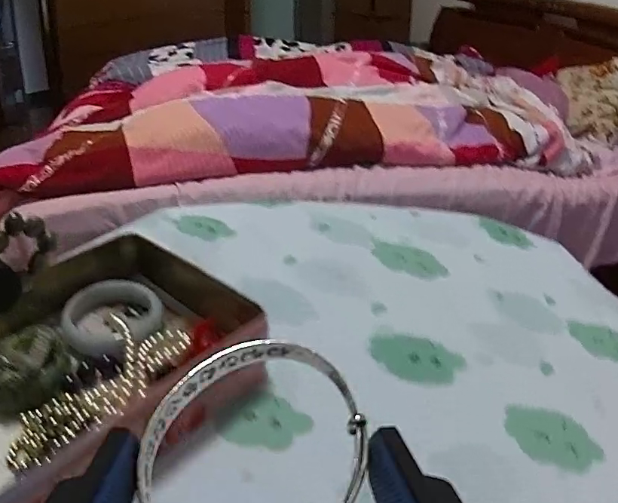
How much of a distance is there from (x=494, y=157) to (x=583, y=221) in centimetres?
33.5

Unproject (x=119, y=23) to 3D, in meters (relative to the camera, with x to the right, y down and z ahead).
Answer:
(-1.261, -1.667, 2.801)

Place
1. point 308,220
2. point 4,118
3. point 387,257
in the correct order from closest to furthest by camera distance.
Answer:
point 387,257, point 308,220, point 4,118

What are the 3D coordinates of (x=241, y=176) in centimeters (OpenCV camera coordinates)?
(-13.7, -15.6, 94.7)

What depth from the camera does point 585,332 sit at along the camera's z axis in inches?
12.72

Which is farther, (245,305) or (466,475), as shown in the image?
(245,305)

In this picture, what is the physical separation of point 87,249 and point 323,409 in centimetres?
20.2

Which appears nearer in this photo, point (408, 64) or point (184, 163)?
point (184, 163)

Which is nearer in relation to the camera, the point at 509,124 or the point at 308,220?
the point at 308,220

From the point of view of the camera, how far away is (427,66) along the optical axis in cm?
155.8

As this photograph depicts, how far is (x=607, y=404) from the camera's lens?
0.846ft

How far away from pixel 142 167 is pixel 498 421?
0.826 meters

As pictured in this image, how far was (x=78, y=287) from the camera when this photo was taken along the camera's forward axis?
31.5 centimetres

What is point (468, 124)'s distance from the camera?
1208 millimetres

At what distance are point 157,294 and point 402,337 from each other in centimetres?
18.3

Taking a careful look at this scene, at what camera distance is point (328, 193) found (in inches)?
38.16

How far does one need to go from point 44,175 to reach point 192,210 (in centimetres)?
57.9

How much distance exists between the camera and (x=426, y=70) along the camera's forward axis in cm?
152.7

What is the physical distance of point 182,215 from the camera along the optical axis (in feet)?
1.477

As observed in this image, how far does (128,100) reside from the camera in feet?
3.813

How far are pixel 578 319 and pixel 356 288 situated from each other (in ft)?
0.631

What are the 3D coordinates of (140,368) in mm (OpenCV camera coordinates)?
(-96, 66, 245)

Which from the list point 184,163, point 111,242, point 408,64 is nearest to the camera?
point 111,242
